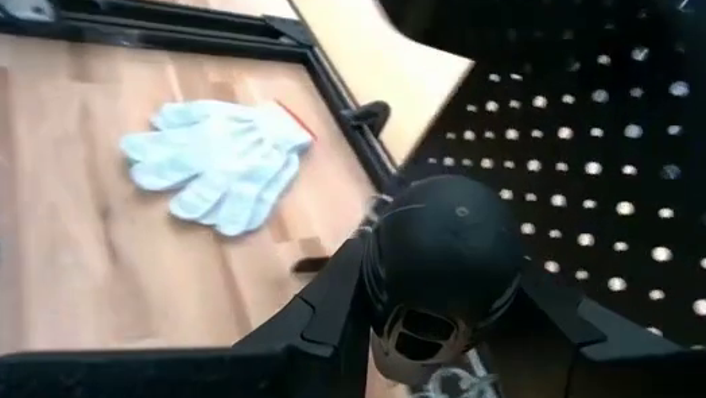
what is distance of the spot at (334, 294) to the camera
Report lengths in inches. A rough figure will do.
3
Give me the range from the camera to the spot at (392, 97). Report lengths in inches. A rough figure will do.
26
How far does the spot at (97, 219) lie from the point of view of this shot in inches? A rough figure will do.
14
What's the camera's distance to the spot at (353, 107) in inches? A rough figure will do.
22
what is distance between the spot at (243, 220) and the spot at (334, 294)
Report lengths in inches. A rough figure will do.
13
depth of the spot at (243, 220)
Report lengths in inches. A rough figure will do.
16
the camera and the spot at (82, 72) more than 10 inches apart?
Yes
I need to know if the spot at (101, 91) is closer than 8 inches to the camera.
No
